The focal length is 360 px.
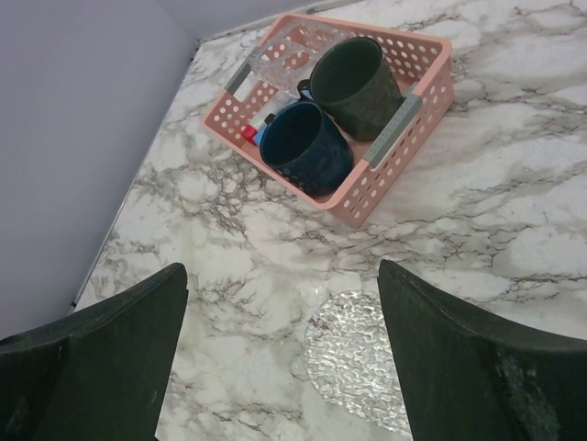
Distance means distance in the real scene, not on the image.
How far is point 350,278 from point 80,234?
614mm

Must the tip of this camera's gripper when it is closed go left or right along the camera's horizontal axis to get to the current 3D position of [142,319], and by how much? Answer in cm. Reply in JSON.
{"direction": "left", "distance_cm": 4.0}

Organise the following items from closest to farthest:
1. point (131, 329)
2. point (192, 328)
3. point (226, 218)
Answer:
1. point (131, 329)
2. point (192, 328)
3. point (226, 218)

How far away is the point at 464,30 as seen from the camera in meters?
0.444

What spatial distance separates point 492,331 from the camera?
75 mm

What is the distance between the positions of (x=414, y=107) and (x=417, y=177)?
0.284ft

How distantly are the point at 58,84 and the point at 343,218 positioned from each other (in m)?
0.635

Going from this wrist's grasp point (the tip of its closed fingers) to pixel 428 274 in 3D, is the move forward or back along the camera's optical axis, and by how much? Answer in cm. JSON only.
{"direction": "forward", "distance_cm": 20.8}

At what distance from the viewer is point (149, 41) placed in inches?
31.37

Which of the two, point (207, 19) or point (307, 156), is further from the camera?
point (207, 19)

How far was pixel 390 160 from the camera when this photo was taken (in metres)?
0.371

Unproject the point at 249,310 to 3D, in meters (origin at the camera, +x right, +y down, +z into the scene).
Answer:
(-0.059, 0.111, 0.460)

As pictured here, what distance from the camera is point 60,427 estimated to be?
7.2cm

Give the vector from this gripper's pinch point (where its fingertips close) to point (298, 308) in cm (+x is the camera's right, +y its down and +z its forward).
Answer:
(0.8, 8.0, 27.2)

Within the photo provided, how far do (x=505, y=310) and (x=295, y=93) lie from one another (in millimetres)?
326

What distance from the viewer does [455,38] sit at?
1.466 ft

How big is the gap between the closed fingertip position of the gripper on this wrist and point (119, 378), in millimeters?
72

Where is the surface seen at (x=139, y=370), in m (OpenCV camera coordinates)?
(-0.046, 0.043, 0.105)

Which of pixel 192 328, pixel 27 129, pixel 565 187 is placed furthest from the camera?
pixel 27 129

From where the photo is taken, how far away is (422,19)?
0.489m

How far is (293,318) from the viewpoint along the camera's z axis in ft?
1.379

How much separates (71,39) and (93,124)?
0.516 ft

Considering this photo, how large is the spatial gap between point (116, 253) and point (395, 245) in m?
0.541

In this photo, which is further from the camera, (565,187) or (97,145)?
(97,145)

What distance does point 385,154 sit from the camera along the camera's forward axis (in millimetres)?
355

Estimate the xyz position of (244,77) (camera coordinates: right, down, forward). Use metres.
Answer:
(-0.078, -0.217, 0.535)

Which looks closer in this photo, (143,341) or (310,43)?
(143,341)
